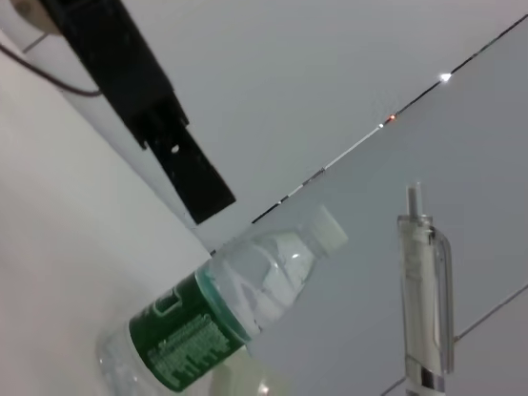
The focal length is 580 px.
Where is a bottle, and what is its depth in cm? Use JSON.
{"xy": [243, 288], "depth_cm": 36.4}
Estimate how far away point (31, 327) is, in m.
0.338
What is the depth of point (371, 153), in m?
0.890
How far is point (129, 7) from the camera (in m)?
0.759
